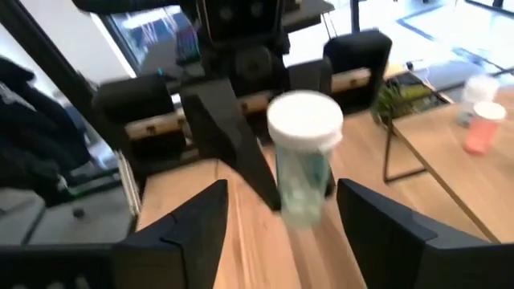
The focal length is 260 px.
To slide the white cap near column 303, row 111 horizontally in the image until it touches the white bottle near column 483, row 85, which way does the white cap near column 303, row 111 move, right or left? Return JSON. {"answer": "right"}
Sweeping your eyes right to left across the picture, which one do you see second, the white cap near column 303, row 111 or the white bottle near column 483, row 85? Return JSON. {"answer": "the white cap"}
